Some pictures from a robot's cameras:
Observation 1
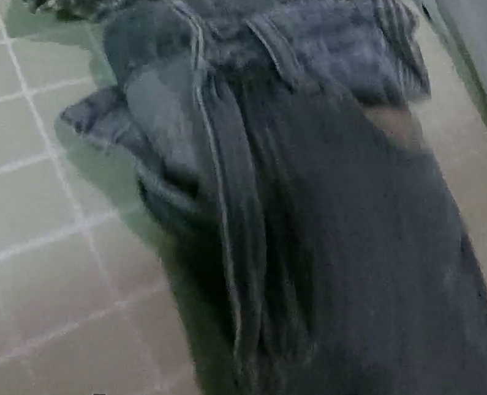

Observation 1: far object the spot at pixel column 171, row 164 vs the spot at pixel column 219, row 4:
The spot at pixel column 219, row 4.
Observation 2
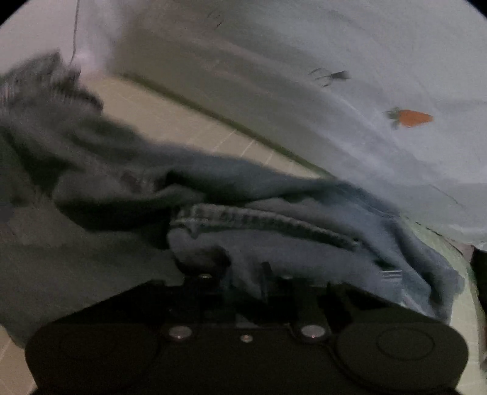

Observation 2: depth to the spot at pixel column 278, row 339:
2 inches.
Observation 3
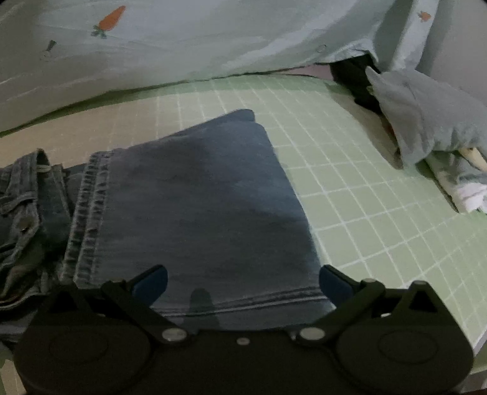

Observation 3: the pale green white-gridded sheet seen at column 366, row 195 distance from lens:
11 inches.
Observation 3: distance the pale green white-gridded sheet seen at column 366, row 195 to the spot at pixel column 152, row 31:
16 inches.
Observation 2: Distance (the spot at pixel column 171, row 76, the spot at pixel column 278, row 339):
16 inches.
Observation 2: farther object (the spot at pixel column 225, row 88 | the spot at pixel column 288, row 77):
The spot at pixel column 225, row 88.
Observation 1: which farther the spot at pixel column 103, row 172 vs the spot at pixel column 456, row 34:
The spot at pixel column 456, row 34.
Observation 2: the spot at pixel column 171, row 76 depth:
13 inches.
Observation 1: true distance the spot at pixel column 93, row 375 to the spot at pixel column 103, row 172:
4 inches.
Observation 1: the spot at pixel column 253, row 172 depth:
7 inches.
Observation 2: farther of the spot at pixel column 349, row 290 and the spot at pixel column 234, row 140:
The spot at pixel column 234, row 140.
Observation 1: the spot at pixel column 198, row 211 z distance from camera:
7 inches.
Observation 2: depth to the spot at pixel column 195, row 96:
13 inches.
